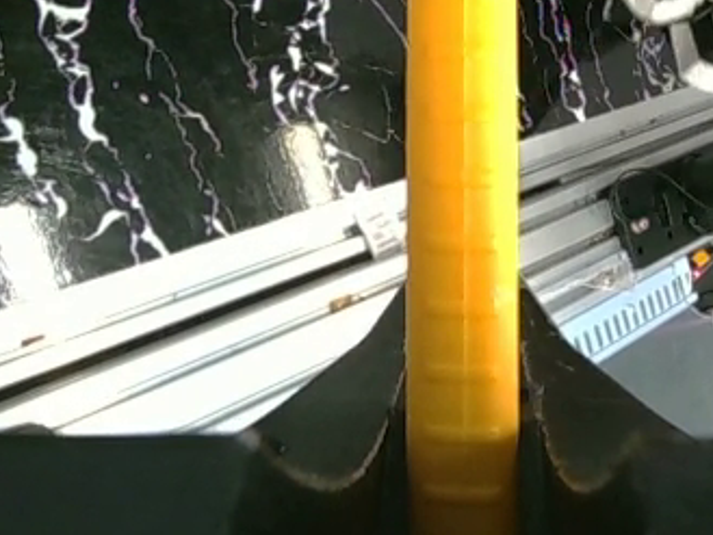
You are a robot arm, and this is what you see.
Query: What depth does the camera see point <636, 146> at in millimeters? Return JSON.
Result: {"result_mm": 655}
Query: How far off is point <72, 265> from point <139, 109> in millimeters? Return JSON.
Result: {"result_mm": 86}
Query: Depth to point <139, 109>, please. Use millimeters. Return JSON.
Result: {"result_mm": 451}
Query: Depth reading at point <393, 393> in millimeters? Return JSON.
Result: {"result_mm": 95}
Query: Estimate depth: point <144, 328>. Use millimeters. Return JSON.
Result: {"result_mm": 452}
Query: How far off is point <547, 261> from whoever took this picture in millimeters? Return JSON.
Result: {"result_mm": 595}
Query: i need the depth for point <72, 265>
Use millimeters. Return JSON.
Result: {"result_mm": 432}
